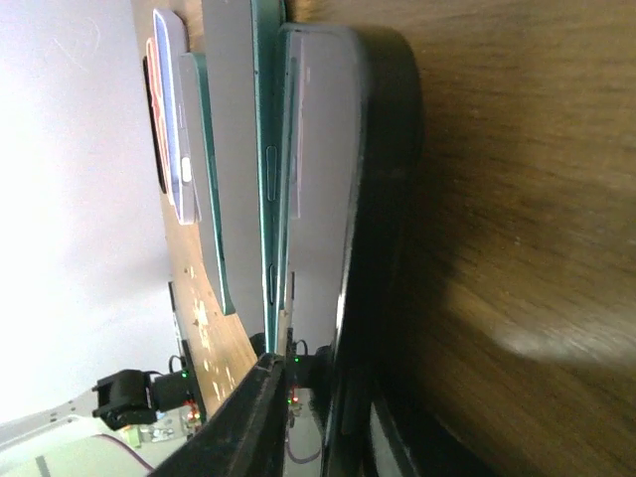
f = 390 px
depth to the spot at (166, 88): 0.308 m
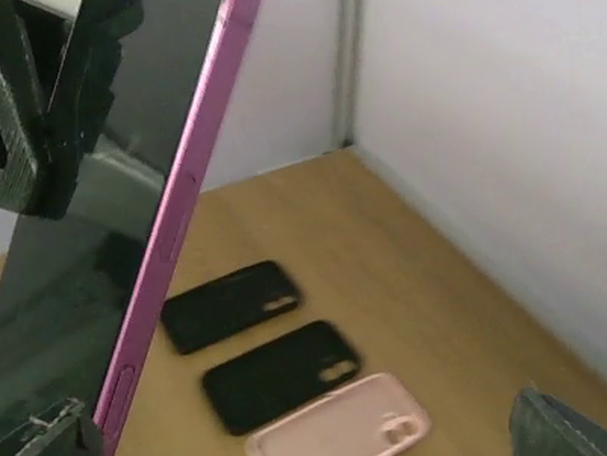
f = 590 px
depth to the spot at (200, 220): 0.766 m
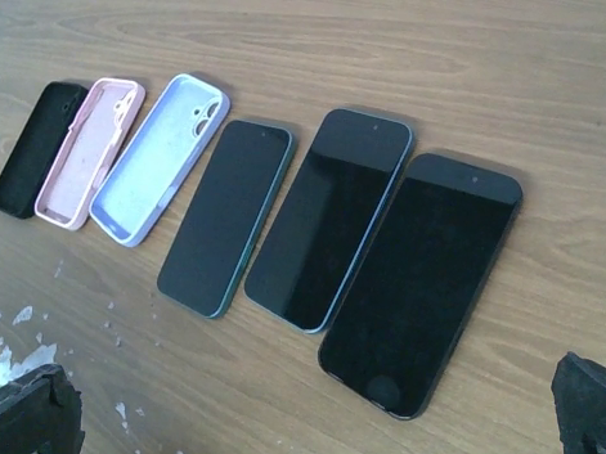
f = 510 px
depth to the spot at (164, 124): 0.445 m
